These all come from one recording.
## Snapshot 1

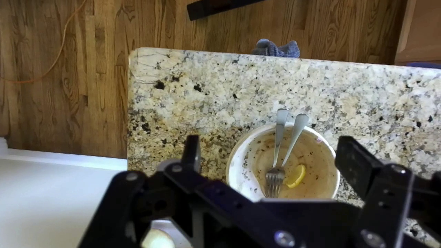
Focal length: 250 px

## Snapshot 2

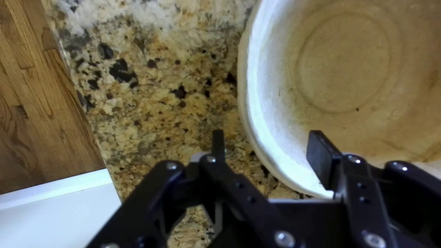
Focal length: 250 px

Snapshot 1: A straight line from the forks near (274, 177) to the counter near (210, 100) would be 8 in long.
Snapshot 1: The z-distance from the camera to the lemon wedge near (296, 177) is 20 in.
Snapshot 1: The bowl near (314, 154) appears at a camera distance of 20 in.
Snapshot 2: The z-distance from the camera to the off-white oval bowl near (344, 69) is 9 in.
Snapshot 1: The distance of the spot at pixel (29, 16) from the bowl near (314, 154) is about 69 in.
